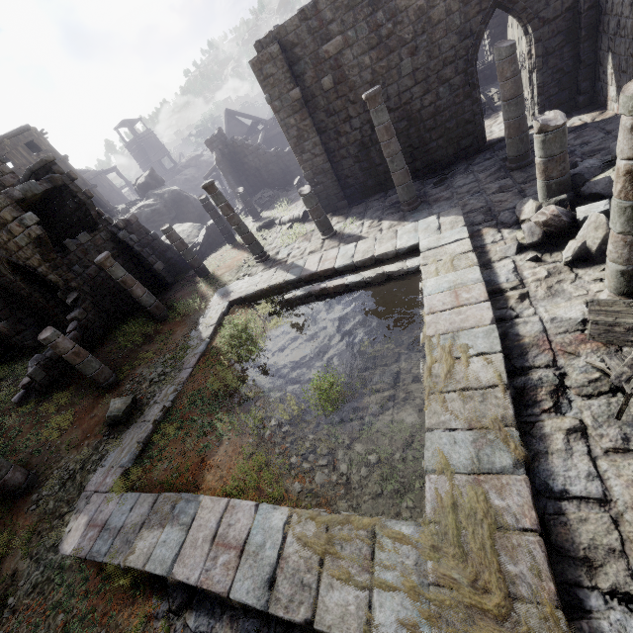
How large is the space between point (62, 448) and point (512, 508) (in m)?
11.4

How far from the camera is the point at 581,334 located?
512 cm

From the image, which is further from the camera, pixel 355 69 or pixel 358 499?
pixel 355 69

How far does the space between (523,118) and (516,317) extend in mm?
6906

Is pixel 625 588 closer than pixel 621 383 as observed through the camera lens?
Yes

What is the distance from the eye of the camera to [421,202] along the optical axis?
11516 mm

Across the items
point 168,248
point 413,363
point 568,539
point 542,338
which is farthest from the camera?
point 168,248

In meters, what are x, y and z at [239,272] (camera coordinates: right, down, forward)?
(-3.58, -2.06, 14.78)

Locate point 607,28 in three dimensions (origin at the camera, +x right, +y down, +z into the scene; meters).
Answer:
(8.12, -8.04, 8.83)

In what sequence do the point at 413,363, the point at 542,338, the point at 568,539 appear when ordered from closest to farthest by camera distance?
1. the point at 568,539
2. the point at 542,338
3. the point at 413,363

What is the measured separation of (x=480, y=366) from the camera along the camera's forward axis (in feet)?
17.2

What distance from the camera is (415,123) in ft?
40.2

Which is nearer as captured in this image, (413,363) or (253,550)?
(253,550)

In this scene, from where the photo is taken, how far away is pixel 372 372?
23.2 ft

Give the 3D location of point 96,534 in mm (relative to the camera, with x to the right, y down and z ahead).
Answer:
(-4688, 4646, 6742)

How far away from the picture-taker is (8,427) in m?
10.6

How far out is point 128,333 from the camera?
12.8 m

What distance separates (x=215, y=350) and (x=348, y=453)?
21.5 ft

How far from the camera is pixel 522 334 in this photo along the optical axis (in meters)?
5.62

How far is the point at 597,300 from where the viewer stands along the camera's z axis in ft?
15.8

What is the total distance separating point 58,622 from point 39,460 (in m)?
5.26

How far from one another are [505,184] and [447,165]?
4.07 meters

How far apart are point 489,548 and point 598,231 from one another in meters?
5.83
